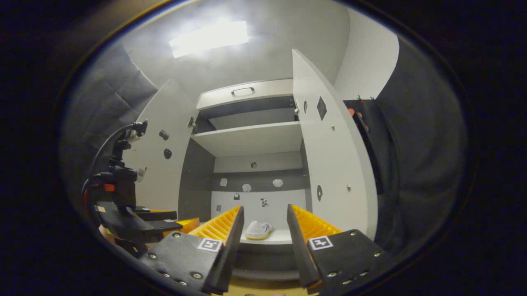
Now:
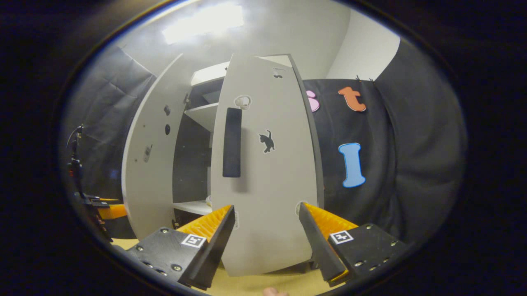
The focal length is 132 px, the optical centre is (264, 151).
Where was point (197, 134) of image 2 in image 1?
[203, 159]
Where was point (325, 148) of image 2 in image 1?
hidden
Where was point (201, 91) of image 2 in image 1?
[208, 115]
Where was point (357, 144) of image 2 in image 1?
hidden
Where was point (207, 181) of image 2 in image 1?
[211, 203]
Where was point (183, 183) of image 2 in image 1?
[188, 206]
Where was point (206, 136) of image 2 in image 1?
[211, 161]
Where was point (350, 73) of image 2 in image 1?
[351, 93]
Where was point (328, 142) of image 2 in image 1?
hidden
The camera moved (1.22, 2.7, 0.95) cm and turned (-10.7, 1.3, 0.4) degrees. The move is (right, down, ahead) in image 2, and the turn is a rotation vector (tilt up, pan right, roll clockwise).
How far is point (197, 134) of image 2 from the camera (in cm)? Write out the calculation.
Match in image 1: (203, 159)
Lens distortion: too large to triangulate
Depth by eye ~ 61.1 cm
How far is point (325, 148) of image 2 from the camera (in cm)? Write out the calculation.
Match in image 1: hidden, so can't triangulate
Depth by eye ~ 76.8 cm
